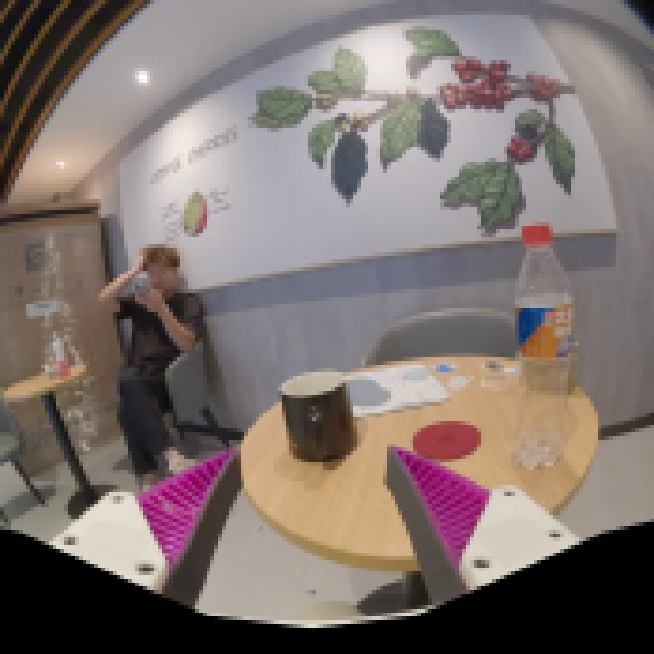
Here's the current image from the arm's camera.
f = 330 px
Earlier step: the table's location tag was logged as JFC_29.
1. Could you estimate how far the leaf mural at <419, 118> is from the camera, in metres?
1.18
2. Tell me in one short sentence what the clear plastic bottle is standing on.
The bottle is standing on the round wooden table.
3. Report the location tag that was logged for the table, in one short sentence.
The table's location tag was logged as JFC_29.
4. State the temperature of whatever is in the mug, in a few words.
Can't tell from the photo.
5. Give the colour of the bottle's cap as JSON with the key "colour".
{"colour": "red"}
